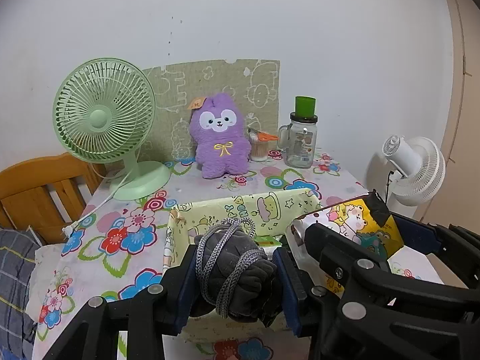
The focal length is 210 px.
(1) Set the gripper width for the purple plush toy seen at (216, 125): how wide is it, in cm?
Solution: 12.1 cm
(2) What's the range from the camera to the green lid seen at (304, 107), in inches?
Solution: 17.5 in
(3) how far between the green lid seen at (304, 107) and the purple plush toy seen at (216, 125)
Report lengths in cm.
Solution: 21.7 cm
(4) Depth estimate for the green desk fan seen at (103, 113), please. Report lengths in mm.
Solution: 284 mm
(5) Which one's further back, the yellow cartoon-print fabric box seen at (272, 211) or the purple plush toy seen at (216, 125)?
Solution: The purple plush toy
